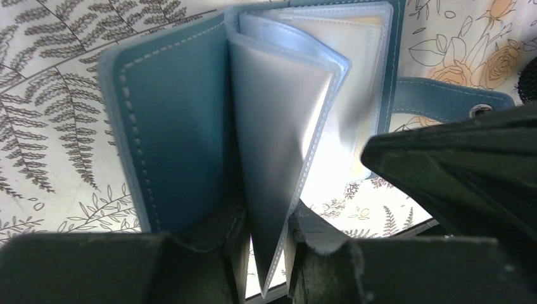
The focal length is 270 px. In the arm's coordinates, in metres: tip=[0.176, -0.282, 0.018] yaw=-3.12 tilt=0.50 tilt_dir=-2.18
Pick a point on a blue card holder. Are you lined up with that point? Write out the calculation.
Blue card holder: pixel (218, 113)
Where the gripper would land: (261, 181)
Offset right in the image ≈ -0.024 m
Offset up in the image ≈ 0.053 m
Image right, in the arm's axes = (cos(yaw), sin(yaw)) = (cos(-3.12), sin(-3.12)) = (-1.000, -0.022)
Image up, in the arm's axes = (-sin(yaw), cos(yaw)) = (0.022, -1.000)
Move = offset right × image right + offset up × image up = -0.024 × (-1.000, -0.022) + 0.053 × (0.022, -1.000) = (0.025, -0.052) m
New position = tip + move = (0.176, -0.282) + (0.025, -0.052) = (0.201, -0.334) m
Distance to move = √(0.025² + (-0.052)²) = 0.058 m
Lined up (within 0.02 m)? 0.058 ≥ 0.02, so no
